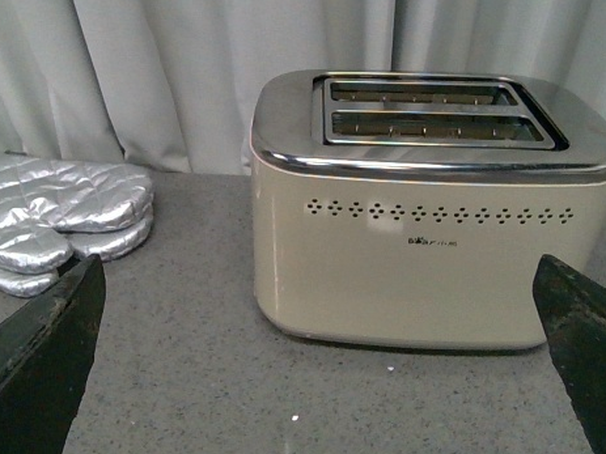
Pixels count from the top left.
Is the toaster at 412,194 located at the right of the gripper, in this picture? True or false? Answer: true
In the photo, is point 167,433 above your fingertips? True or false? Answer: false
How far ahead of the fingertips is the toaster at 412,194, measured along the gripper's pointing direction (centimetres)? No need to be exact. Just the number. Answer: 19
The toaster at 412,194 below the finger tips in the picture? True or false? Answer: false
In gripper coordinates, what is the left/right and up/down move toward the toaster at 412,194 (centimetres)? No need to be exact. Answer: 8 right / 12 down
